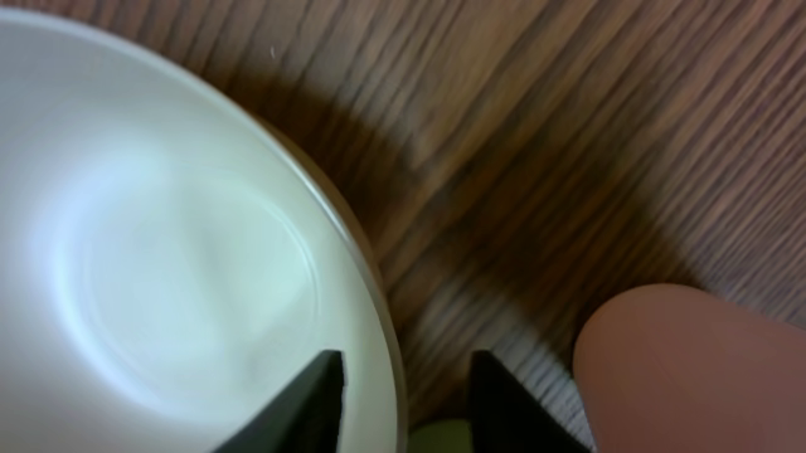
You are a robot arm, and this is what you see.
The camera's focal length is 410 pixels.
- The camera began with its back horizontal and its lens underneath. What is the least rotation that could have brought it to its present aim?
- 14°
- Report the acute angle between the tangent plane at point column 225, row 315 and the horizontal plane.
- 0°
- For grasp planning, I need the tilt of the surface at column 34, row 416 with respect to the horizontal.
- 37°
